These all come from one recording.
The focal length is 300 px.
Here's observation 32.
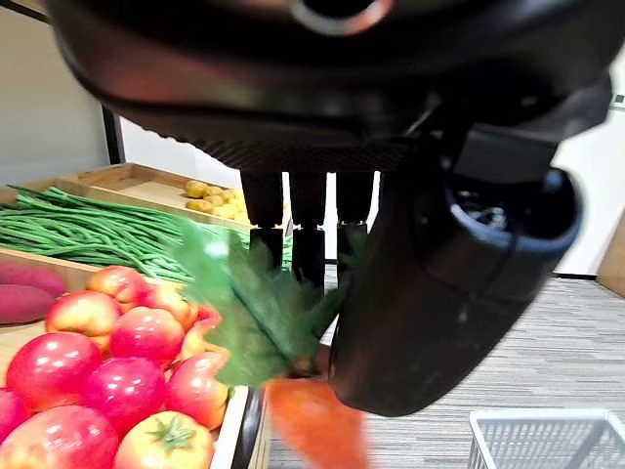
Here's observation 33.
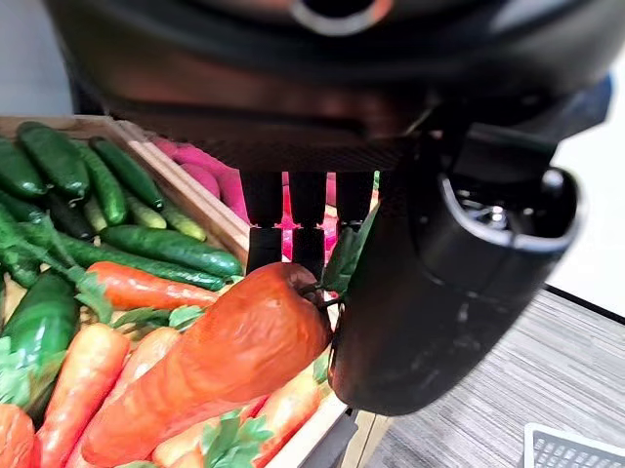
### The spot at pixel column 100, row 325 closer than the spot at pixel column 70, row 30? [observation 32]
no

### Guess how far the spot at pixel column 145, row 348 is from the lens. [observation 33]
Close to 8.9 inches.

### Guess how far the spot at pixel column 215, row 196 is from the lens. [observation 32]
The spot at pixel column 215, row 196 sits about 36.3 inches away.

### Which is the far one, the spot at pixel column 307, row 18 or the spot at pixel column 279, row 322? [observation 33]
The spot at pixel column 279, row 322, it's more distant.

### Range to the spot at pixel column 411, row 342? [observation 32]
The camera is 2.6 inches from the spot at pixel column 411, row 342.

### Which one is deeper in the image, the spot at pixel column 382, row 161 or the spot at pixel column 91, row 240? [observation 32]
That's the spot at pixel column 91, row 240.

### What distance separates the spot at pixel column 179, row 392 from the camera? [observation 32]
Approximately 11.0 inches.

